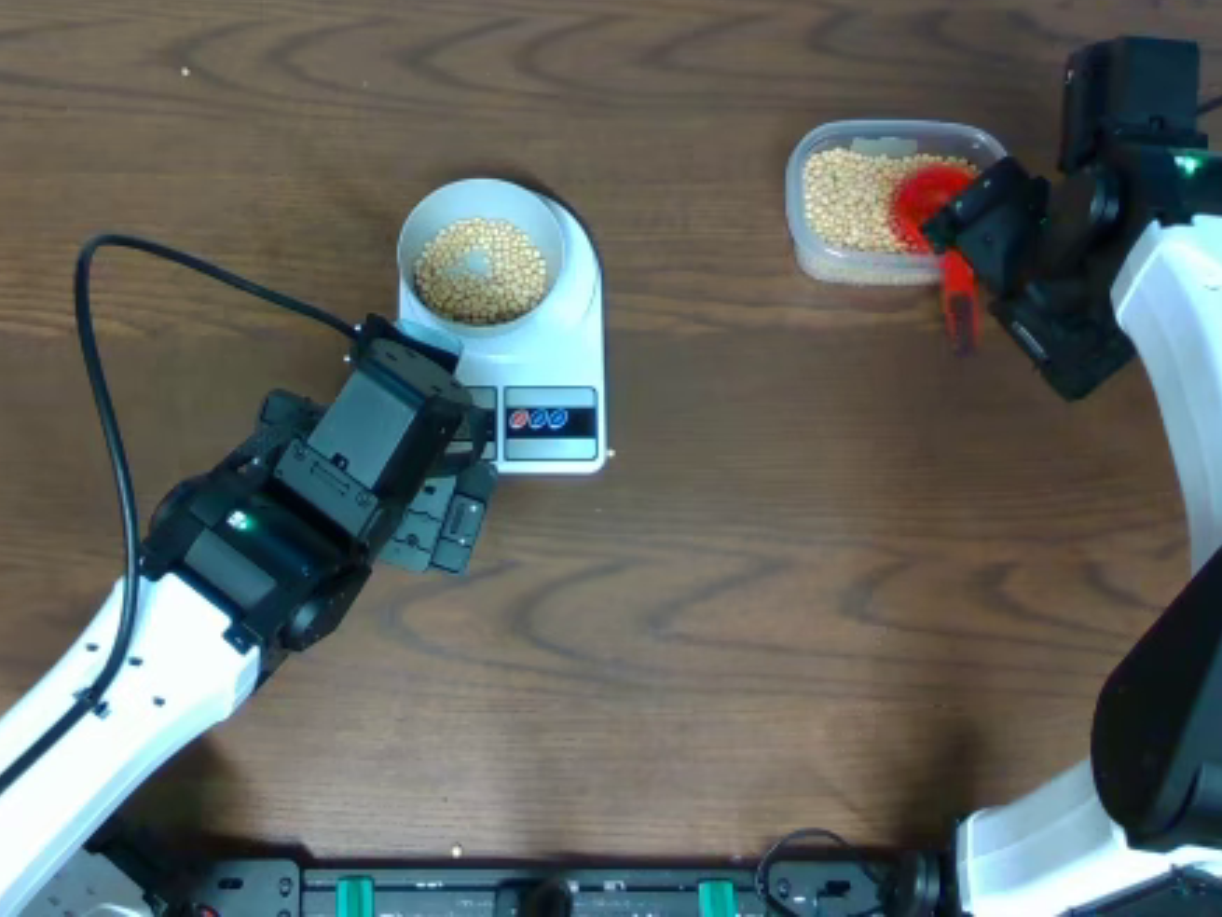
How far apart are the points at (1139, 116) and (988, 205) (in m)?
0.15
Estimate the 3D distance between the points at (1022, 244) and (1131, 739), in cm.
32.9
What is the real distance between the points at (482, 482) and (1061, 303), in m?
0.33
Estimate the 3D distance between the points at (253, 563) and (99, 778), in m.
0.10
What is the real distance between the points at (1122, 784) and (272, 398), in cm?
44.6
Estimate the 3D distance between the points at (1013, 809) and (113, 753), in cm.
44.8
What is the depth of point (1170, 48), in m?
0.63
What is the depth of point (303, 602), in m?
0.52
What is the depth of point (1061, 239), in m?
0.61
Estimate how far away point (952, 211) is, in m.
0.78
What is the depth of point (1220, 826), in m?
0.46
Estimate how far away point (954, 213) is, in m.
0.78
